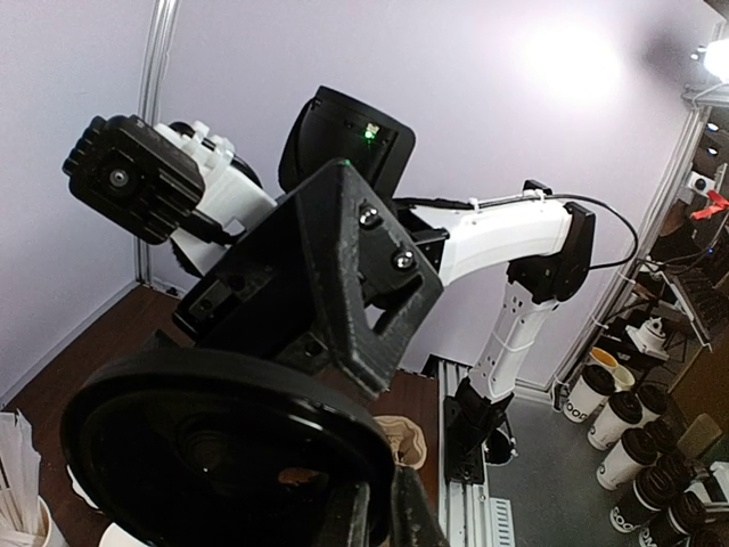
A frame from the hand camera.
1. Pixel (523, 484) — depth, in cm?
57.8 cm
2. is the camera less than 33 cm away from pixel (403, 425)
nope
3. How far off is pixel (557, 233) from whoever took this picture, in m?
0.363 m
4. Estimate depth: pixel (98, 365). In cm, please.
54.5 cm
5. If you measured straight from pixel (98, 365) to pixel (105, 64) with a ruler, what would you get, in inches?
20.8 in
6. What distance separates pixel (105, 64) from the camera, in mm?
478 mm
